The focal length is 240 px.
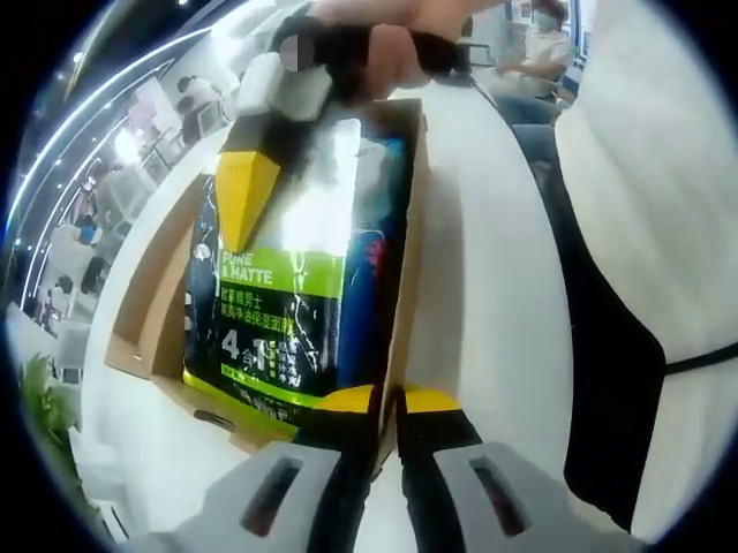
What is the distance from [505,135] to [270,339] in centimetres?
38.9

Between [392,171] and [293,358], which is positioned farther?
[392,171]

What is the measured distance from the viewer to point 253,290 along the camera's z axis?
0.342 ft

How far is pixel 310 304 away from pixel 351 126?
0.287 feet

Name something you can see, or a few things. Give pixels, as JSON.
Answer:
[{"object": "shoe box", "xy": [398, 230]}]

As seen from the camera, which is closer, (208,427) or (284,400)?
(284,400)

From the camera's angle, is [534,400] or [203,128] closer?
[534,400]

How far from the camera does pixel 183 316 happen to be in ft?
0.438

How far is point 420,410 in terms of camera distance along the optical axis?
87mm

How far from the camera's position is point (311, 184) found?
101 millimetres

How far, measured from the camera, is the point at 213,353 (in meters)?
0.112

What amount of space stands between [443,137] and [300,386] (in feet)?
1.137

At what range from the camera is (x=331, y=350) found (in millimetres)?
99

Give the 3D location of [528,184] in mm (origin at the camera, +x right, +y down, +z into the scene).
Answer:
(170, -112, 231)

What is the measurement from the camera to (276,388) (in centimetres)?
10.3

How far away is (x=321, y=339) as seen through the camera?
99 millimetres

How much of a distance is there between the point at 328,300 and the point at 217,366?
3.36 inches

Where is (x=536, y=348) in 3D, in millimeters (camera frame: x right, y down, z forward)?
(117, 51, 153)
